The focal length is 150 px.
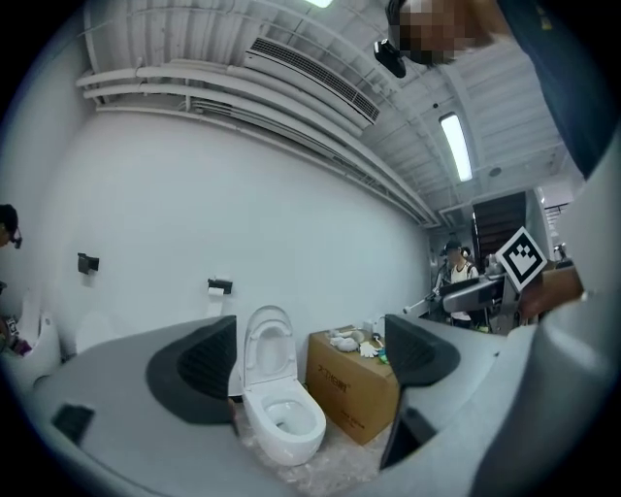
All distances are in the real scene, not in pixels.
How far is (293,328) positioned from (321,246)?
814mm

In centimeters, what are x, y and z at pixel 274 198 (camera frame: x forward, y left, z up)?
(125.1, 32.0, 44.2)

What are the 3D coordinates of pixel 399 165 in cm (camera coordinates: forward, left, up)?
(178.7, -131.1, 121.2)

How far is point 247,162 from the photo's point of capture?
1155 millimetres

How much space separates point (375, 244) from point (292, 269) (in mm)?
1287

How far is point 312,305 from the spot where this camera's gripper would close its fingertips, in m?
1.288

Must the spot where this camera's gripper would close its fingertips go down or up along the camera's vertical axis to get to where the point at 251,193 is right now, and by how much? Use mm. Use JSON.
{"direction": "up", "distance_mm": 514}

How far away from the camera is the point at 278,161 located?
132.0 centimetres

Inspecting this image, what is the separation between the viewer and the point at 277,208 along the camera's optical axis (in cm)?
126.1

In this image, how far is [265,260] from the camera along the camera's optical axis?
3.759 feet

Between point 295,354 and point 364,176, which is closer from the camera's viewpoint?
point 295,354

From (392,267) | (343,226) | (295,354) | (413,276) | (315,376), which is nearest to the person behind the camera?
(295,354)

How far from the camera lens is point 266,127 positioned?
1.174 meters

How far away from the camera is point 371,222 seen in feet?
6.369

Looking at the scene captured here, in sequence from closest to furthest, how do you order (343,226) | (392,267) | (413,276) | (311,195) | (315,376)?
(315,376), (311,195), (343,226), (392,267), (413,276)

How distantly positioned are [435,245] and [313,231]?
4.166 metres

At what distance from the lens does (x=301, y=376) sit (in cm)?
112.8

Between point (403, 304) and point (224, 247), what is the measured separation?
270.6 centimetres

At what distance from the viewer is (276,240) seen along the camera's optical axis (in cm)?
121.5

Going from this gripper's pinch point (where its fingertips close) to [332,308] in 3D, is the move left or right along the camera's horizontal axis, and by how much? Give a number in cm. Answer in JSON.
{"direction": "right", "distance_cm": 21.9}

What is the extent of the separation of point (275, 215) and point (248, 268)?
1.652 ft

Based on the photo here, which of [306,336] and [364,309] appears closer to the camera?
[306,336]

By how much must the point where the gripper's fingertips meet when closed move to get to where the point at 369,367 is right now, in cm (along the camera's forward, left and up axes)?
(58.5, -34.6, -66.2)

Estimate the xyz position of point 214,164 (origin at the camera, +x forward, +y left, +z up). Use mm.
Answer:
(1001, 794, 699)

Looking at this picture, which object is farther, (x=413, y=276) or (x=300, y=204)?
(x=413, y=276)

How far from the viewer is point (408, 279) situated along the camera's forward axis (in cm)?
237.5

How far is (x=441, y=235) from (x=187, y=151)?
5.393 meters
